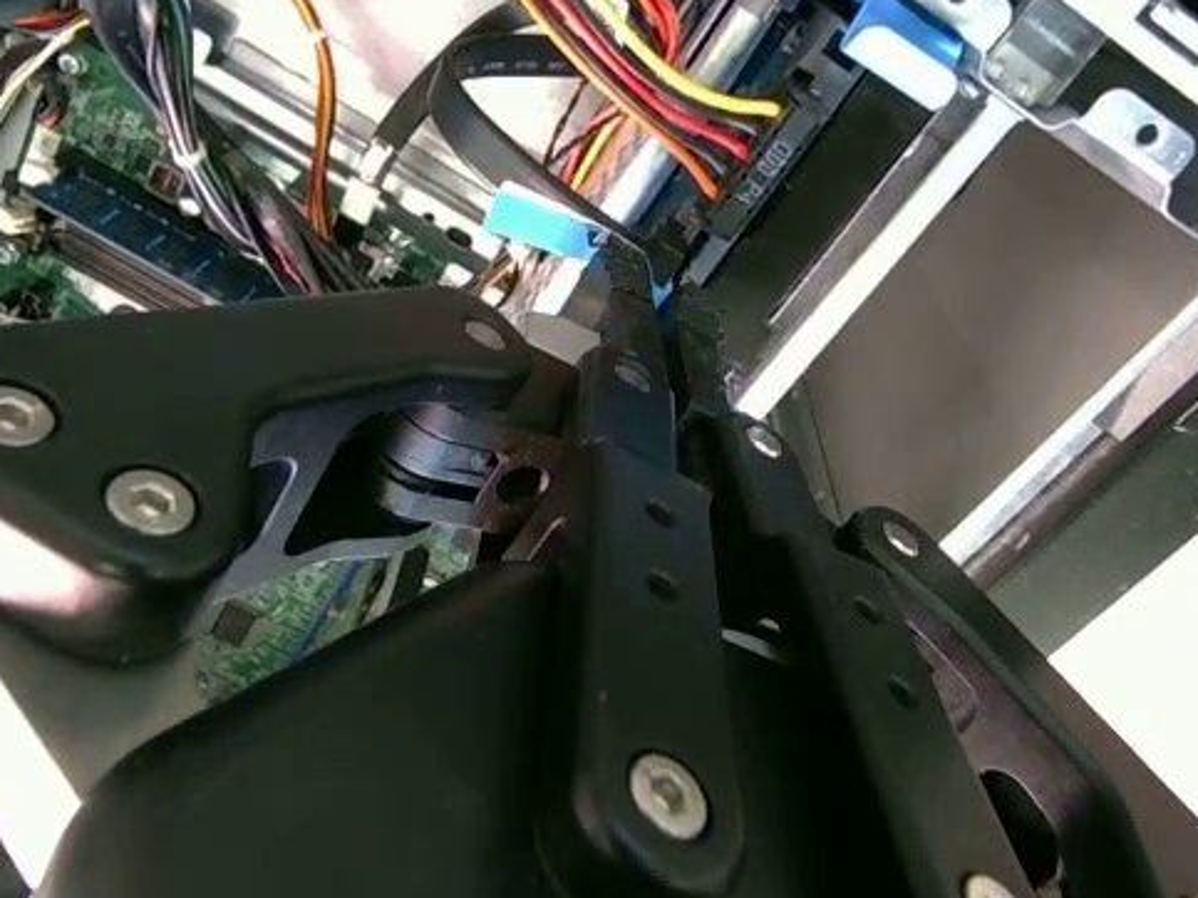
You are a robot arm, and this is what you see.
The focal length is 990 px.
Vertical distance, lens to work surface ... 0.31 m.
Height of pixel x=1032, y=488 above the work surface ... 0.17 m.
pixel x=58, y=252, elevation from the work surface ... 0.02 m.
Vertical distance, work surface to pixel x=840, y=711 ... 0.25 m.
